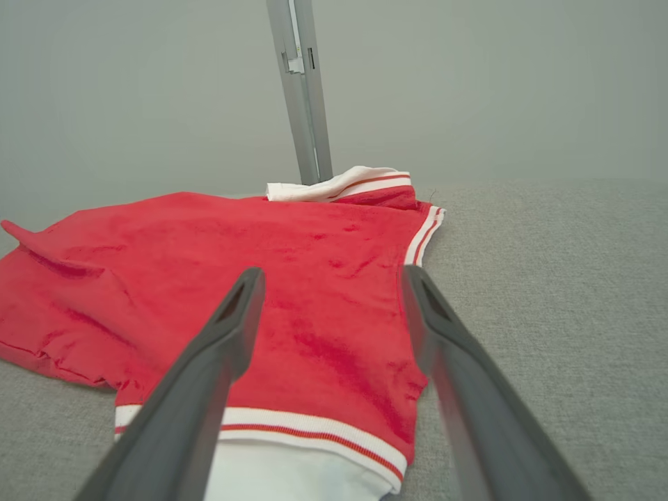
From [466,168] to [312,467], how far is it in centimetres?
59.3

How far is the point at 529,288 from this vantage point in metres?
0.239

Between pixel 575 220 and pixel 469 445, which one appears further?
pixel 575 220

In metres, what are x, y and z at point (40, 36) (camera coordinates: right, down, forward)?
(-0.553, -0.404, 0.592)

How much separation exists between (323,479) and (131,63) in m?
0.731

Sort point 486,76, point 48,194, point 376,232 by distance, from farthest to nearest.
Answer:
point 48,194
point 486,76
point 376,232

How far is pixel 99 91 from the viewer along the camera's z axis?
637mm

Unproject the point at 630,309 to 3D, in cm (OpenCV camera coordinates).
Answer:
(18.7, 3.8, 21.8)

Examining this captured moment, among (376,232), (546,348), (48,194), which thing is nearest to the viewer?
(546,348)

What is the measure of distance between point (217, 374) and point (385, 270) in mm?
201

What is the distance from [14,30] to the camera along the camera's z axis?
59.1cm

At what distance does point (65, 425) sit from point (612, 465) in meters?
0.294

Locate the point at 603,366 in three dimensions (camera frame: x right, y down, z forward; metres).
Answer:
(0.147, 0.063, 0.188)

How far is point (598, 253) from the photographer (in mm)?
264

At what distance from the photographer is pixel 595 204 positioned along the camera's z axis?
1.062ft

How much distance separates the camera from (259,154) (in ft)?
2.197

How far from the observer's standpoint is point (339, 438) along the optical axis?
157 millimetres

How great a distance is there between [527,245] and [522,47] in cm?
39.5

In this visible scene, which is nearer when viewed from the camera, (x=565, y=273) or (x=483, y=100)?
(x=565, y=273)

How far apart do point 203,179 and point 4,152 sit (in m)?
0.515

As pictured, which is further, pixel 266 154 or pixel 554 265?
pixel 266 154

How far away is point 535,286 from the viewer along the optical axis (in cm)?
24.0

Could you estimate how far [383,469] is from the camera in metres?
0.147
